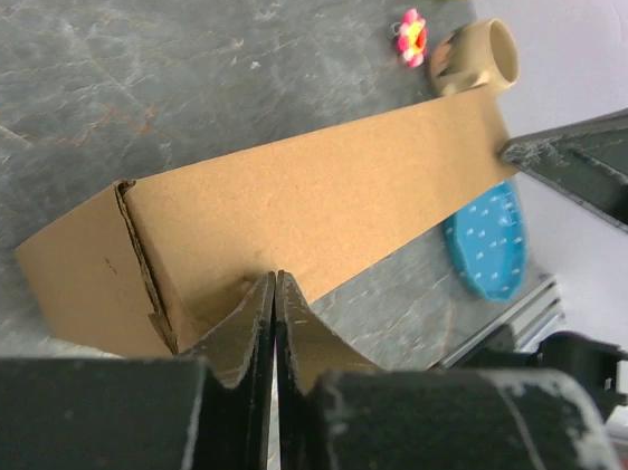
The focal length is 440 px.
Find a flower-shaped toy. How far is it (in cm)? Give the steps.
Location: (412, 29)
Edge pixels: (411, 9), (411, 66)
Size in the image = 66 - 9 = 57 px
Actual size ≈ 6.7 cm
Depth = focal length · actual size / size in the image = 440 · 6.7 / 57 = 51.7 cm
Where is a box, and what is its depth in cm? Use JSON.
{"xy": [144, 266], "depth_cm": 13.0}
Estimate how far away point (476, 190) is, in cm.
24.8
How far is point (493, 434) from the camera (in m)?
0.031
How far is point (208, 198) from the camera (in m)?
0.138
